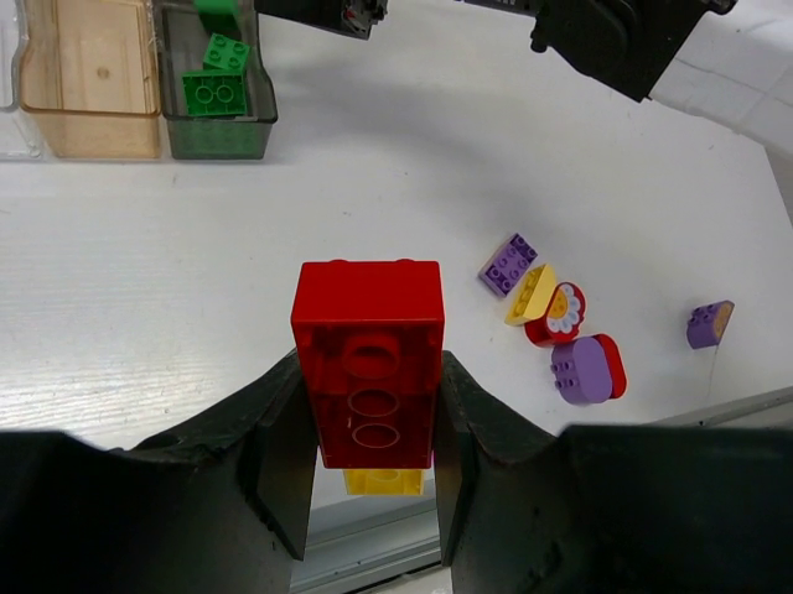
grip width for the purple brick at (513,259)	1.3 inches.
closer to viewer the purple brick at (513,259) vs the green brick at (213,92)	The green brick.
